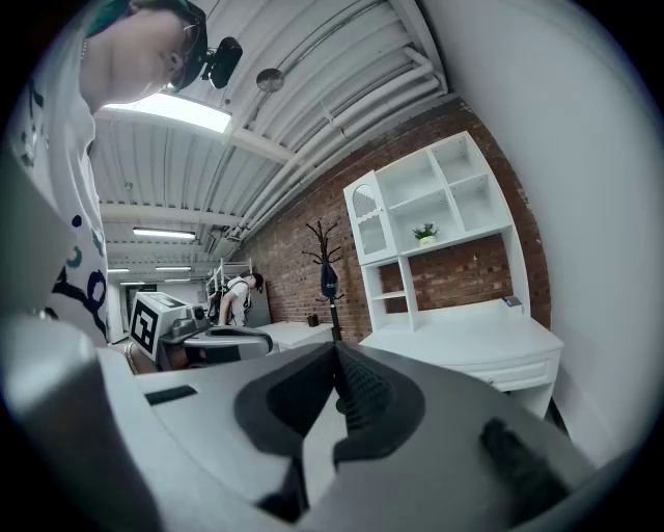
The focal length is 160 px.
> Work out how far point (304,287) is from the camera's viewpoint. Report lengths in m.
2.07
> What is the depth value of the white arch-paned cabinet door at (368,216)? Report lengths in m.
1.10
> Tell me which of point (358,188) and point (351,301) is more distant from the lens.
point (351,301)
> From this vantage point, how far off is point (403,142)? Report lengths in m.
1.21
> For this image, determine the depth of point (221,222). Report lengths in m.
2.78
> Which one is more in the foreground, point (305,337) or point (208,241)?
point (305,337)
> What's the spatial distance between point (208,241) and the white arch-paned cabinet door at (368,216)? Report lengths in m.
3.97
